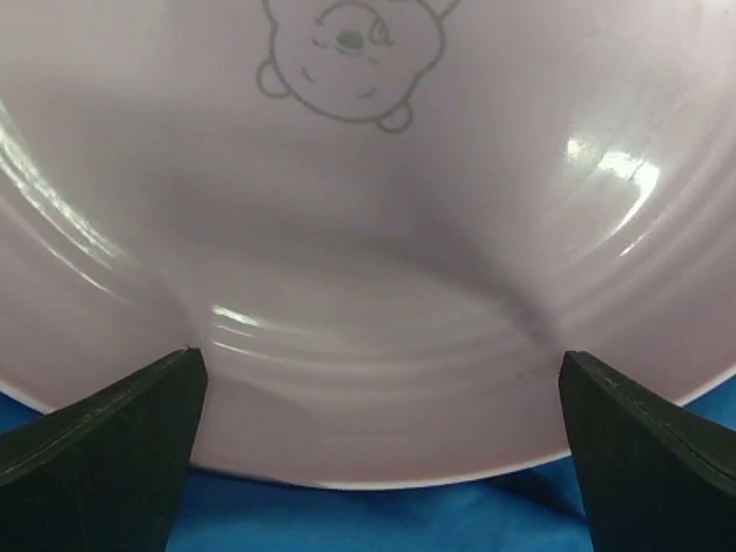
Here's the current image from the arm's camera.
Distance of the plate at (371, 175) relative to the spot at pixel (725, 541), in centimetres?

about 9.4 centimetres

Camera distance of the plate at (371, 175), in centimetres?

about 13.8 centimetres

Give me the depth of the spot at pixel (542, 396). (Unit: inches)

about 5.7 inches

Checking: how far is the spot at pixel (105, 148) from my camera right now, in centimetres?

about 13.5 centimetres

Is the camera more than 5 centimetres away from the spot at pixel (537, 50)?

yes

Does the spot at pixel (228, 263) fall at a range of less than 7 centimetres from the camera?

no

